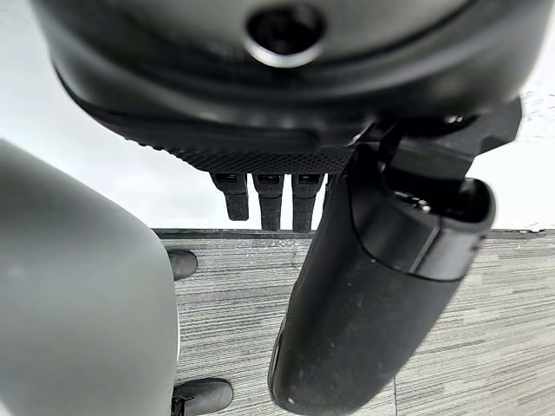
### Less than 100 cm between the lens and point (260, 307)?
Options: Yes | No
Yes

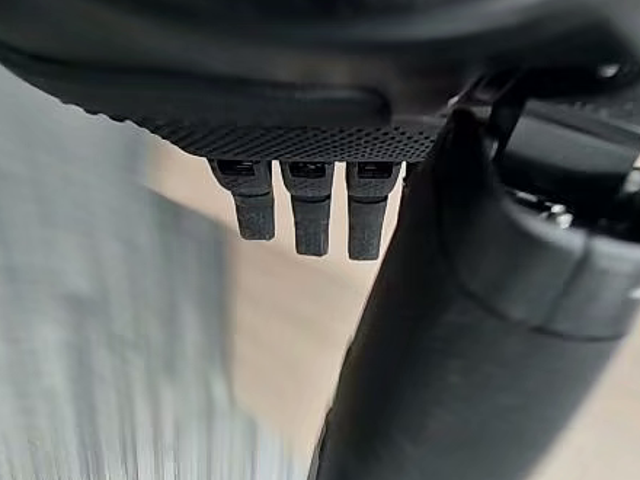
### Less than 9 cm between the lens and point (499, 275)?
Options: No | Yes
Yes

